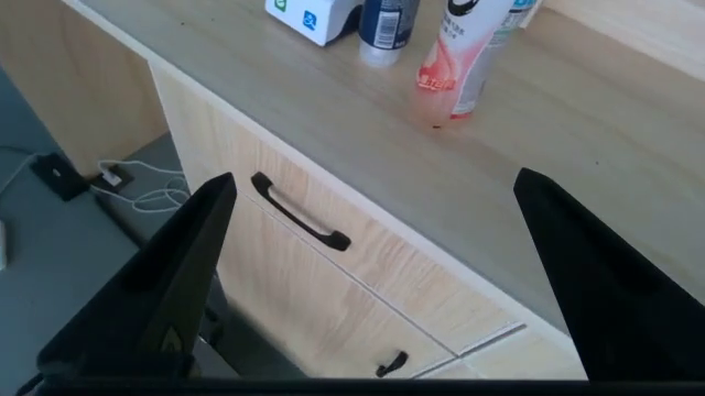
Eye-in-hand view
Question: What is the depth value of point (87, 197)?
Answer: 50.4 inches

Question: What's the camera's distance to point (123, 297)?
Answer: 2.7 inches

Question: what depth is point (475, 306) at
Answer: 12.4 inches

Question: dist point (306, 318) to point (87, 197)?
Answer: 41.1 inches

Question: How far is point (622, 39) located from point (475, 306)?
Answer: 20.5 inches

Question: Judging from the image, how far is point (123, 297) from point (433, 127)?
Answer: 13.4 inches

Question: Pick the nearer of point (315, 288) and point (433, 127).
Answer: point (433, 127)

